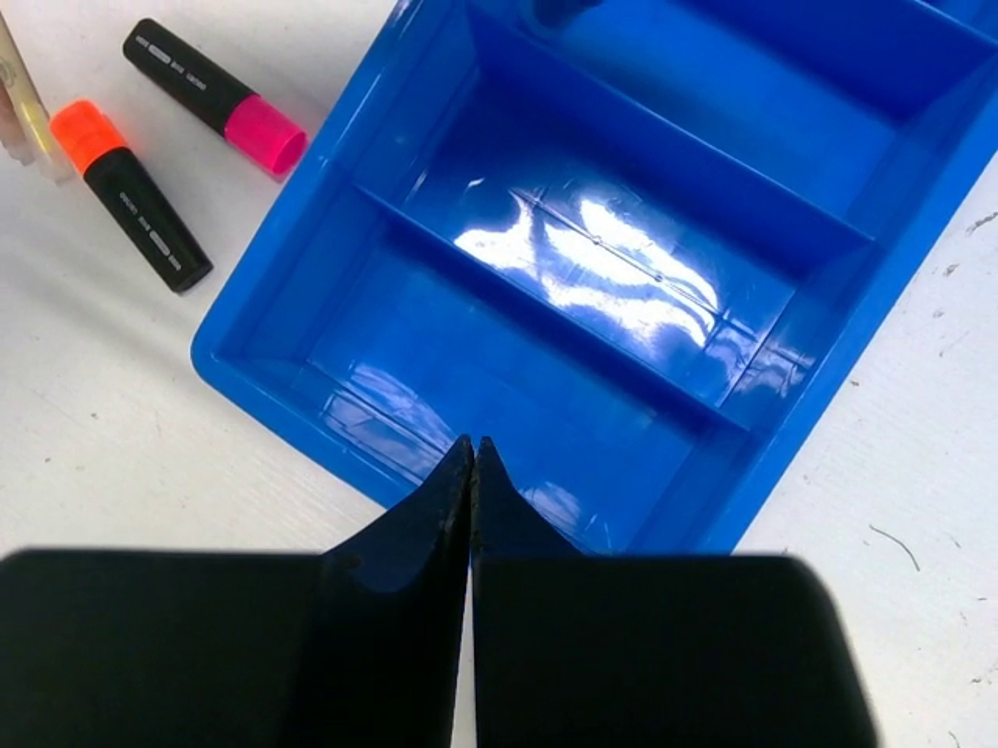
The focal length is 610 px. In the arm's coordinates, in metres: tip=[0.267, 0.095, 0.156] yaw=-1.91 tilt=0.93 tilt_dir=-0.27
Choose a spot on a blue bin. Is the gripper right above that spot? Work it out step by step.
Blue bin: at (608, 237)
Going straight down, the gripper lands at: (514, 430)
Offset right in the picture ≈ 0.044 m
Offset up in the picture ≈ 0.091 m
Picture right, in the arm's axes = (cos(yaw), sin(yaw)) = (cos(-1.91), sin(-1.91)) = (-0.333, -0.943)
Picture up, in the arm's axes = (-sin(yaw), cos(yaw)) = (0.943, -0.333)
Move = offset right × picture right + offset up × picture up = 0.044 × (-0.333, -0.943) + 0.091 × (0.943, -0.333) = (0.071, -0.072) m
Target = tip + move = (0.267, 0.095) + (0.071, -0.072) = (0.338, 0.023) m
Distance to move = √(0.071² + (-0.072)²) = 0.101 m
Lined up (within 0.02 m)? 0.101 ≥ 0.02, so no
